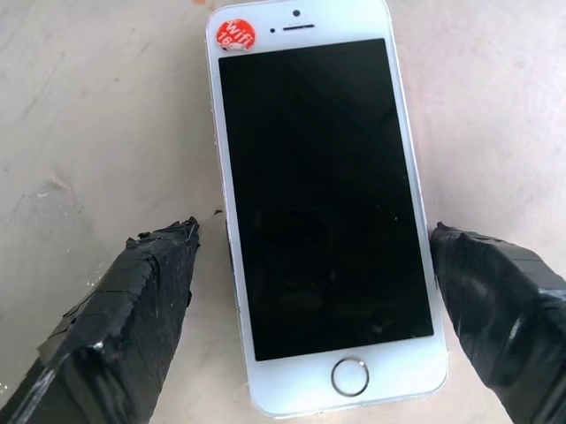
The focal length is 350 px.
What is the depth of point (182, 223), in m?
0.104
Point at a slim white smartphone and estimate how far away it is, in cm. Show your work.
Pixel: (337, 295)
Edges: (228, 215), (419, 188)
Size in the image = √((419 − 228)² + (215 − 188)²) = 193 px
Real size ≈ 5.3 cm
Depth = focal length × real size ÷ size in the image = 350 × 5.3 ÷ 193 = 9.6 cm
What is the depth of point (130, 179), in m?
0.106
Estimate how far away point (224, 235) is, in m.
0.103
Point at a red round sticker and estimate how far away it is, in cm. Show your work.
Pixel: (236, 34)
Edges: (217, 34), (255, 34)
Size in the image = 255 − 217 = 38 px
Real size ≈ 1.1 cm
Depth = focal length × real size ÷ size in the image = 350 × 1.1 ÷ 38 = 10.1 cm
